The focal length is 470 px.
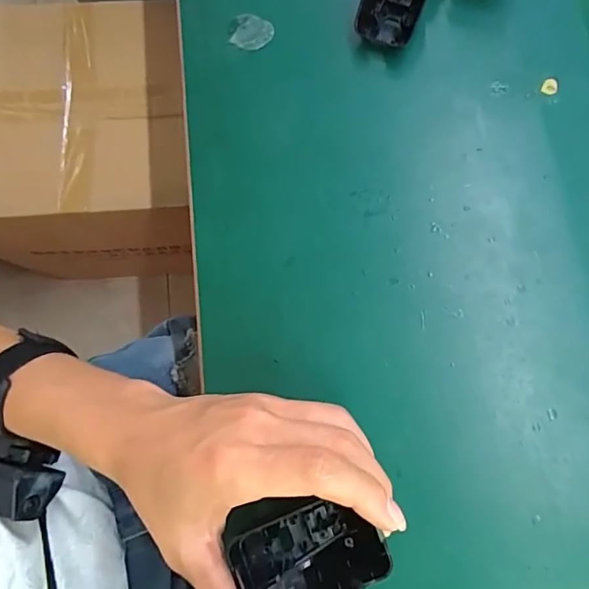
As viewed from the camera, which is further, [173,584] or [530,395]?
[173,584]

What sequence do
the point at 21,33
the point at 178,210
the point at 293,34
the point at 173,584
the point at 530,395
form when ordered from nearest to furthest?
the point at 530,395, the point at 293,34, the point at 173,584, the point at 178,210, the point at 21,33

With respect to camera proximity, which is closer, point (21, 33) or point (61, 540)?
point (61, 540)

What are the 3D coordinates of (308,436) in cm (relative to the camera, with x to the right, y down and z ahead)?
(0.8, 6.6, 22.8)

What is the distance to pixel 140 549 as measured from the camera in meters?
0.377

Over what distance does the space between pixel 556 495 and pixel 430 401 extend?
84mm

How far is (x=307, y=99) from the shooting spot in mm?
325

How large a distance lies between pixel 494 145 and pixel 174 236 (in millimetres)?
592

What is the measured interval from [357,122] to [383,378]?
175 millimetres

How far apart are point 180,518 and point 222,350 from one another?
9.8cm

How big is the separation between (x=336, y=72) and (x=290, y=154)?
73 mm

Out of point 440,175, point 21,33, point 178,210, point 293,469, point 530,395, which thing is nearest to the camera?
point 293,469

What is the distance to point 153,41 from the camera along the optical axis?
772mm

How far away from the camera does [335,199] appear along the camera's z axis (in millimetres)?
308

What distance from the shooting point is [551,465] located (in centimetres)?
26.2

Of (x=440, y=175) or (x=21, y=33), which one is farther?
(x=21, y=33)

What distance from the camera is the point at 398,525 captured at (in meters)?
0.211

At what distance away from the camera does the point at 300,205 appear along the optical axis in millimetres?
308

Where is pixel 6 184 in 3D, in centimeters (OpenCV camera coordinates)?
(-41.2, -16.3, 71.5)

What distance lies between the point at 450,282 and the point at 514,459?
10.8cm

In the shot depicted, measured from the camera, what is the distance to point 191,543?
23.6 centimetres

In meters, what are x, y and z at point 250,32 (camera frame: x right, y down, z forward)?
(-0.032, -0.195, 0.340)

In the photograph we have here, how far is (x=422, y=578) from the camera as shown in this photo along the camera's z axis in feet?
0.864
